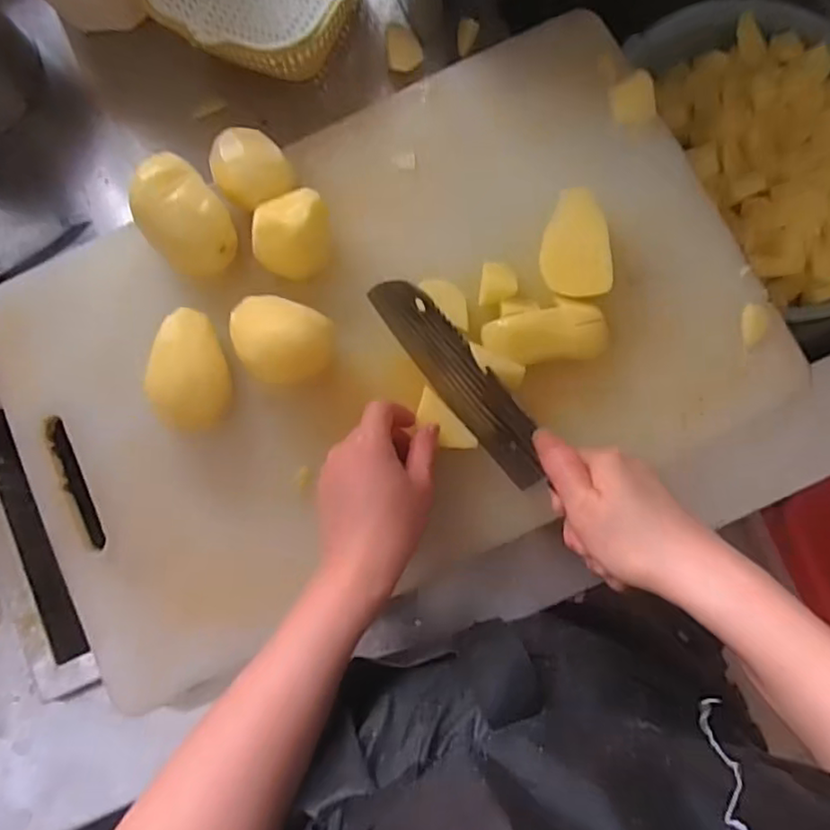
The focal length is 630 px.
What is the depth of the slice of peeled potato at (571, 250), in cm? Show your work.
Edges: (567, 189), (581, 299)
Real size: about 7.9 cm
Size in pixels = sqrt((581 - 567)^2 + (299 - 189)^2) = 111 px
Distance from the camera = focal length * real size / size in pixels = 630 * 7.9 / 111 = 44.8 cm
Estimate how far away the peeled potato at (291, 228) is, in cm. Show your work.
Edges: (298, 188), (298, 281)
Real size: about 6.6 cm
Size in pixels = 281 - 188 = 93 px
Distance from the camera = focal length * real size / size in pixels = 630 * 6.6 / 93 = 44.7 cm
